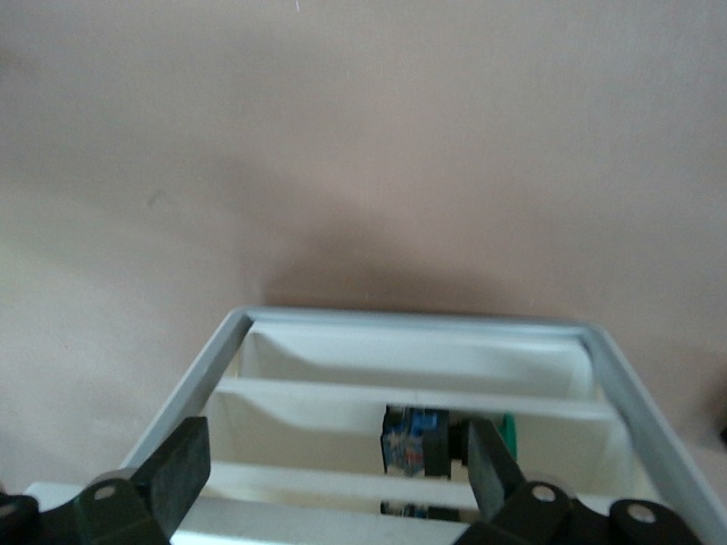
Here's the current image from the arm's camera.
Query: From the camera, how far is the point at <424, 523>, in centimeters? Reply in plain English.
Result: In this image, the depth of the point at <424, 523> is roughly 19.0 centimeters.
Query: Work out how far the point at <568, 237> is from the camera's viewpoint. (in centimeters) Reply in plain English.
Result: Seen from the camera, the point at <568, 237> lies at a depth of 29.9 centimeters.
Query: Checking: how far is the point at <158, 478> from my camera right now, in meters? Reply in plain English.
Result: In this image, the depth of the point at <158, 478> is roughly 0.115 meters.
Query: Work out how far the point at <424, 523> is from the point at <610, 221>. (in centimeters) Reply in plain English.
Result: Going straight from the point at <424, 523> to the point at <610, 221> covers 22.2 centimeters.
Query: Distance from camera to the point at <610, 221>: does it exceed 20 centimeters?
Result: Yes
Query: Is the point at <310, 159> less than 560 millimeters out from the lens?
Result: Yes
